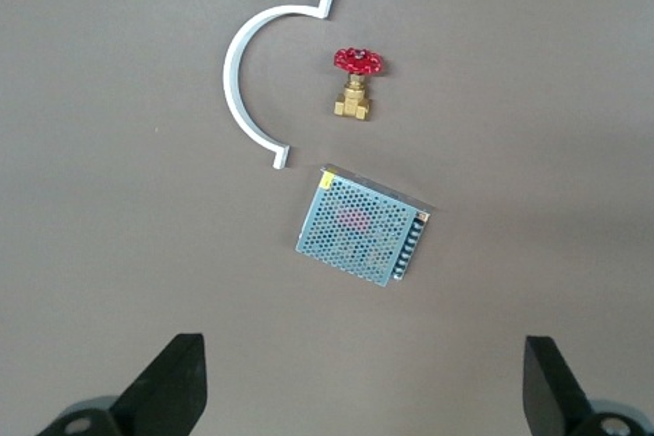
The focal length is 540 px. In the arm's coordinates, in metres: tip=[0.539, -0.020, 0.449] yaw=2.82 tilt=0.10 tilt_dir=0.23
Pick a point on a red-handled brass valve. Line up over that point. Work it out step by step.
Red-handled brass valve: pixel (361, 63)
Where the gripper would land: (422, 159)
Offset right in the picture ~ -0.061 m
Offset up in the picture ~ 0.107 m
Picture right, in the arm's axes = (cos(yaw), sin(yaw)) = (cos(2.82), sin(2.82)) = (-0.949, 0.316)
Picture up, in the arm's axes = (-sin(yaw), cos(yaw)) = (-0.316, -0.949)
Move = offset right * picture right + offset up * picture up = -0.061 * (-0.949, 0.316) + 0.107 * (-0.316, -0.949) = (0.024, -0.121) m
Target = tip + move = (0.539, -0.020) + (0.024, -0.121) = (0.563, -0.141) m
Distance to move = sqrt(0.024**2 + (-0.121)**2) = 0.123 m
Lined up to begin with (within 0.02 m)? 0.123 >= 0.02, so no
